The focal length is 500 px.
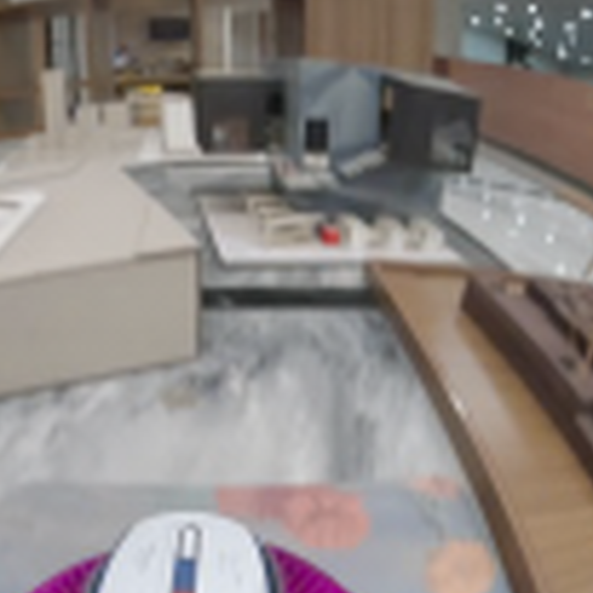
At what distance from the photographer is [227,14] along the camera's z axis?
542.1 cm

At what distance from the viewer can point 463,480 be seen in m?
0.276

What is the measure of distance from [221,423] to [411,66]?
2.625 m

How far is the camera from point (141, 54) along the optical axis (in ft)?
17.963

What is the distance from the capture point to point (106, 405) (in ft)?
0.990

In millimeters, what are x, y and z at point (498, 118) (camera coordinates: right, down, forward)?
(2691, -2303, 5790)

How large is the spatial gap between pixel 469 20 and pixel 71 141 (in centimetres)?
722.4

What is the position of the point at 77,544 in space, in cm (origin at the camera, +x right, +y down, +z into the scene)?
(-10.1, 11.8, 20.4)

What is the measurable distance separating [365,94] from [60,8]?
100.32 inches

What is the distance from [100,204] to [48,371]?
166 millimetres

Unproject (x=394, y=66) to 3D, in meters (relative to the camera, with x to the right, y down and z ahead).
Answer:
(0.577, -1.216, 2.443)

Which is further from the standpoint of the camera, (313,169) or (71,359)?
(313,169)

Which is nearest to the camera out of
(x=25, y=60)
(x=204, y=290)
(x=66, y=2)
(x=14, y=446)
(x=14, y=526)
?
(x=14, y=526)

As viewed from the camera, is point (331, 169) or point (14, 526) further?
point (331, 169)

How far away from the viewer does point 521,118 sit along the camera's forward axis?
5452 mm

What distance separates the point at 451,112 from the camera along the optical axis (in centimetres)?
48.6

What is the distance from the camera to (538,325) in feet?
1.258

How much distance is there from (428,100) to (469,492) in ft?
1.215

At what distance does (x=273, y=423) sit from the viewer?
30.6cm

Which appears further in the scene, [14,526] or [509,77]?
[509,77]

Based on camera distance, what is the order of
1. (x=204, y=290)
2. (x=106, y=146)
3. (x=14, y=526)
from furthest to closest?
1. (x=106, y=146)
2. (x=204, y=290)
3. (x=14, y=526)

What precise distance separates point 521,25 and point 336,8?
5.434 metres

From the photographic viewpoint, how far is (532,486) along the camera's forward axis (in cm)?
26.3
